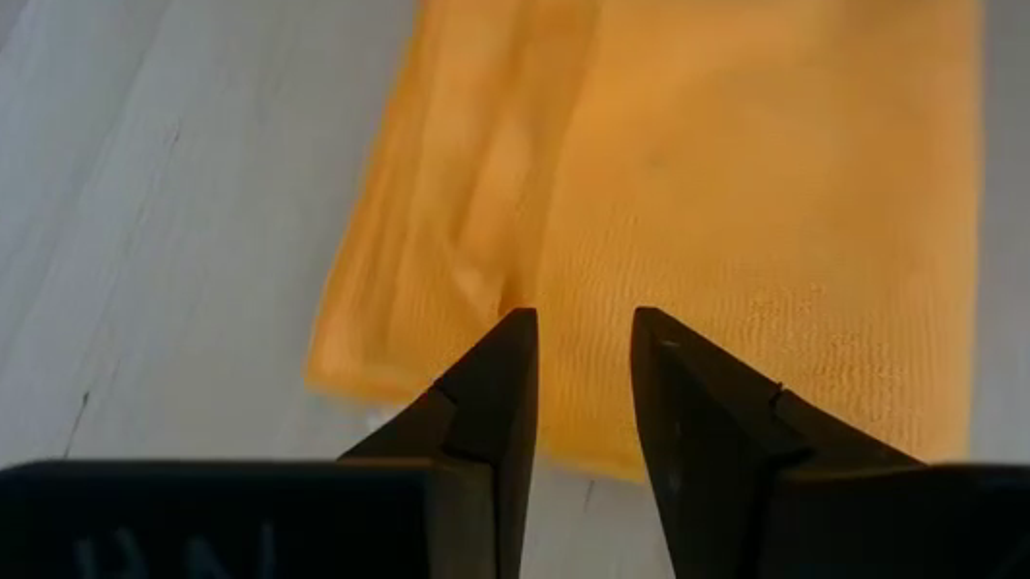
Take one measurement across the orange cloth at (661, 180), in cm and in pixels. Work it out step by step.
Physical size ≈ 17.6 cm
Endpoints: (366, 180), (974, 180)
Size in the image = 974 - 366 = 608 px
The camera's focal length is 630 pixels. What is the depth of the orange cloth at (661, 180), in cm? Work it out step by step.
Depth = focal length * physical size / size in the image = 630 * 17.6 / 608 = 18.2 cm
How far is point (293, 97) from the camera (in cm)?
19.8
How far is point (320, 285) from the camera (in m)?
0.18
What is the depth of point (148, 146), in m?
0.19
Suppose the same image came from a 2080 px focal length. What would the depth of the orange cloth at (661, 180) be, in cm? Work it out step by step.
Depth = focal length * physical size / size in the image = 2080 * 17.6 / 608 = 60.2 cm
